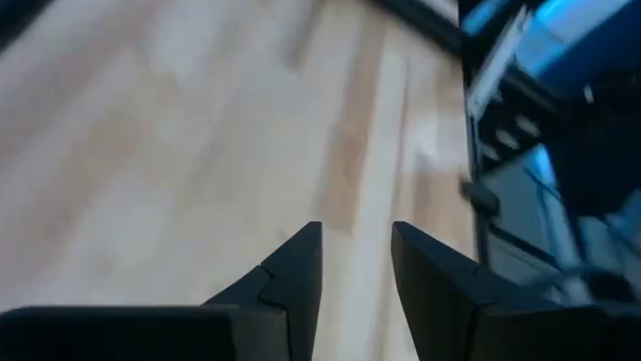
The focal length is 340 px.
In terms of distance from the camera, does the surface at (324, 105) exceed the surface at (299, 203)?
Yes.

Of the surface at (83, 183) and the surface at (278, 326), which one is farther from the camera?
The surface at (83, 183).

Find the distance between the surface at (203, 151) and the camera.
Roughly 26.2 cm.

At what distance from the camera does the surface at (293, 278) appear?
Roughly 6.9 cm.

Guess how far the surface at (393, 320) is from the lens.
Roughly 26.6 cm.

